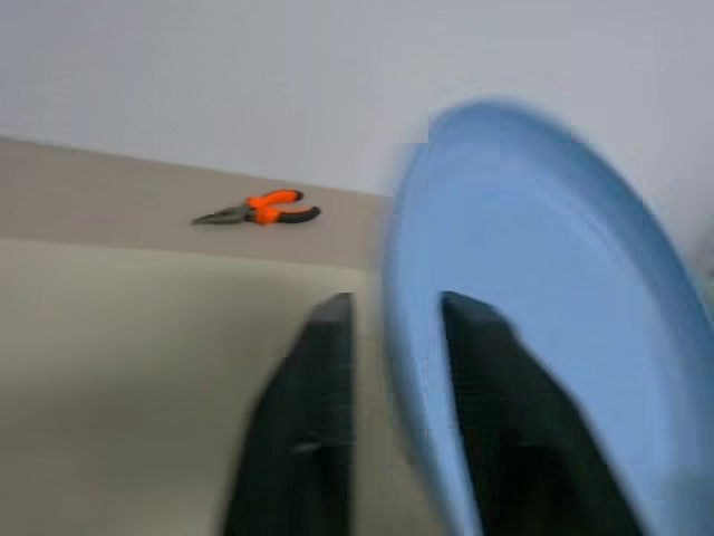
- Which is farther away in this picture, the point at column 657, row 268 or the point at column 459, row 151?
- the point at column 657, row 268
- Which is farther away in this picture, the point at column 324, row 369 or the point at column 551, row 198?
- the point at column 551, row 198
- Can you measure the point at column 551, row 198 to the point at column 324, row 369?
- 17.7 cm
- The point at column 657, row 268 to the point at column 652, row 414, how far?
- 7.3 cm
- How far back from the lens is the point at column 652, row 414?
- 18.9 cm
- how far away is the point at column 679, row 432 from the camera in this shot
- 18.6 cm
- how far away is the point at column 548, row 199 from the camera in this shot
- 20.7 cm
